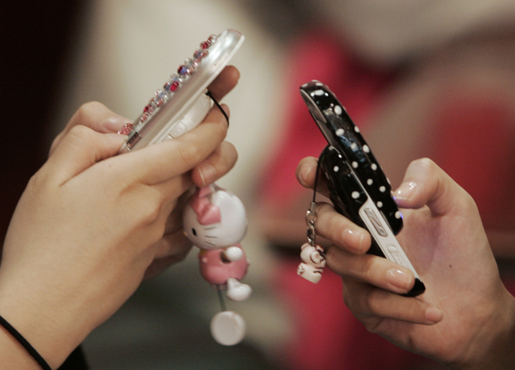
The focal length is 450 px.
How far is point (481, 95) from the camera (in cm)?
28.7
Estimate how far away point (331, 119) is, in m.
0.219
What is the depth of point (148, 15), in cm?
34.9
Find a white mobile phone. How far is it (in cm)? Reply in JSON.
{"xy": [183, 94], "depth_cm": 25.2}
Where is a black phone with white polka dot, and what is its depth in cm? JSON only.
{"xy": [357, 177], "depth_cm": 23.0}
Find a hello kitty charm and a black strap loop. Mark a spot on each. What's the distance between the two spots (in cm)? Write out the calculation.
Hello kitty charm: at (220, 253), depth ≈ 29.7 cm
Black strap loop: at (218, 105), depth ≈ 28.0 cm
Offset across the image ≈ 9.4 cm
Depth offset = 29.7 - 28.0 = 1.7 cm
Distance = √(offset across the image² + depth offset²) = √(9.4² + 1.7²) = 9.6 cm
